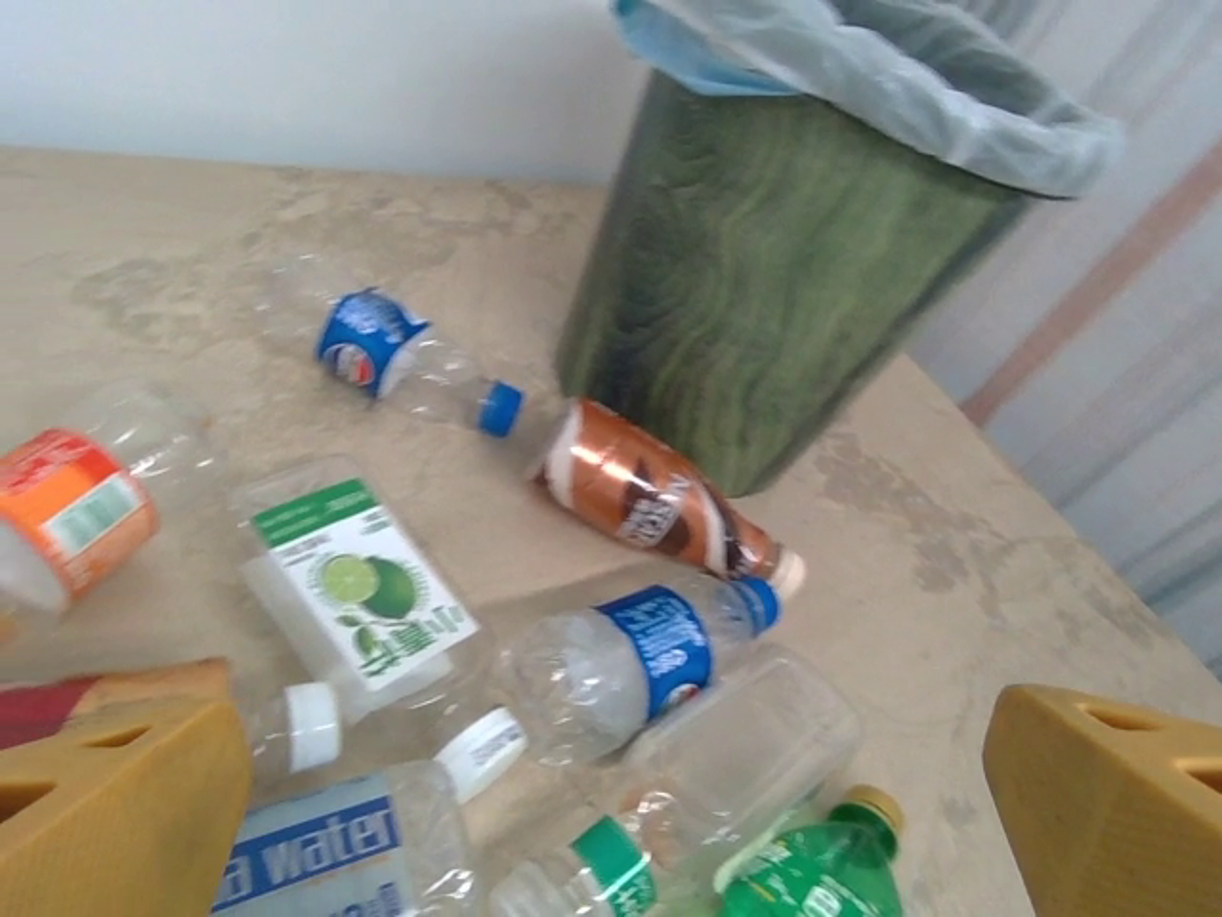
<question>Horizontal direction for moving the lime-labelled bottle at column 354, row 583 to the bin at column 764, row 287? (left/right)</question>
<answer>Right.</answer>
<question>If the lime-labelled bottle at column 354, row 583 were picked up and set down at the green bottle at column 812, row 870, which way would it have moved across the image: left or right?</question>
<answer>Right.</answer>
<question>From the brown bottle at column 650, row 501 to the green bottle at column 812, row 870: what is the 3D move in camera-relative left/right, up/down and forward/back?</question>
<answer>Right: 61 mm; down: 144 mm; back: 90 mm.</answer>
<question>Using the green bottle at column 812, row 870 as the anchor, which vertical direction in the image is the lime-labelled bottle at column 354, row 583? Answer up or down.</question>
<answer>Up.</answer>
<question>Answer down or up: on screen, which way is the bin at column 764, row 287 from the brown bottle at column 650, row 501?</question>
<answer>Up.</answer>
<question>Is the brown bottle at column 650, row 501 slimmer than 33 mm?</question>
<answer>No.</answer>
